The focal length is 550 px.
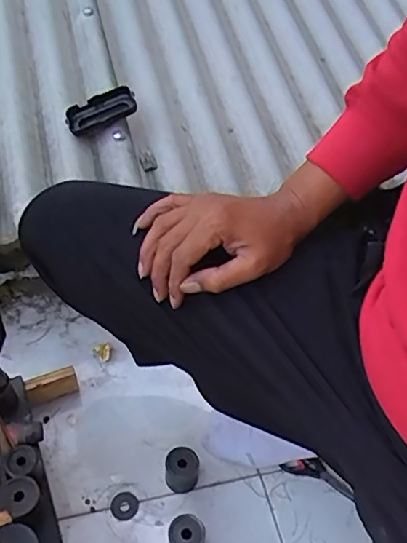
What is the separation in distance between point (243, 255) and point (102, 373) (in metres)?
0.418

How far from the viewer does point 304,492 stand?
740 mm

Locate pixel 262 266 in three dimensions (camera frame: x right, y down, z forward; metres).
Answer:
(0.054, -0.004, 0.515)

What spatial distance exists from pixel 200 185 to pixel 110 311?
0.329 metres

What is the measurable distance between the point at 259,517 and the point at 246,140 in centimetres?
57.0

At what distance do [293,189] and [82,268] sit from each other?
250 millimetres

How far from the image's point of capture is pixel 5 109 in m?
0.901

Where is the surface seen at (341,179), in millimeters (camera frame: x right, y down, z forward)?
(133, -89, 537)

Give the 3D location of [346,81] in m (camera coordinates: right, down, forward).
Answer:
(0.270, -0.358, 1.054)

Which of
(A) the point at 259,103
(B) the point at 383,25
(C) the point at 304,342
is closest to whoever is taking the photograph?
(C) the point at 304,342

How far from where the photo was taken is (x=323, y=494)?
74.1 centimetres

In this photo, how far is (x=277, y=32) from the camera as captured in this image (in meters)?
1.067

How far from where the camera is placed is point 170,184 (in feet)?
2.819

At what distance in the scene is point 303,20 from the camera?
109.7 centimetres

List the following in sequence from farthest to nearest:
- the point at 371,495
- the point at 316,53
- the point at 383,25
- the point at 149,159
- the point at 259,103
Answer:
the point at 383,25, the point at 316,53, the point at 259,103, the point at 149,159, the point at 371,495

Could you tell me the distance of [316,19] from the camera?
110.5 centimetres

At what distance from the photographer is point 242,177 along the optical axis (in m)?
0.873

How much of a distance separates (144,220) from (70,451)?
37.7 centimetres

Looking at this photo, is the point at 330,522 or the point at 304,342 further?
the point at 330,522

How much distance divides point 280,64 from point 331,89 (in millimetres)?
107

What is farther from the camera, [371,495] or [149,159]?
[149,159]

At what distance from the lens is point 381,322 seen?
0.438m

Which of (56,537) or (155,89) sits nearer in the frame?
(56,537)
